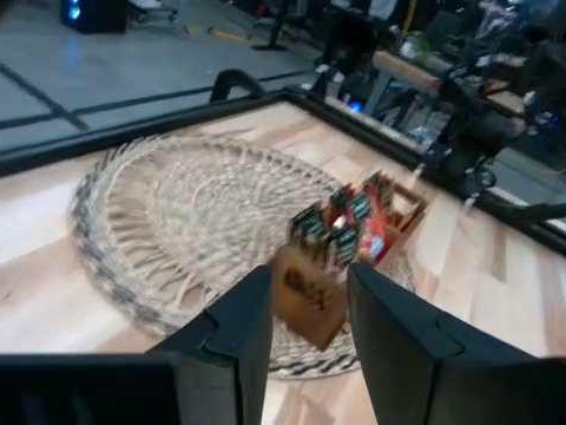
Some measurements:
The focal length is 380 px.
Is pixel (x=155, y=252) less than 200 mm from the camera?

No

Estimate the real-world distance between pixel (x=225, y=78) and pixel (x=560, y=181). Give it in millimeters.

4570 mm

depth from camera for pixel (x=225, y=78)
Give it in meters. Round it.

0.71 m

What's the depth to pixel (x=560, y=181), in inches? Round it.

161 in

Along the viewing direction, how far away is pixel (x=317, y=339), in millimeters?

311 mm

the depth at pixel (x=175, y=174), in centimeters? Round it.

44 cm

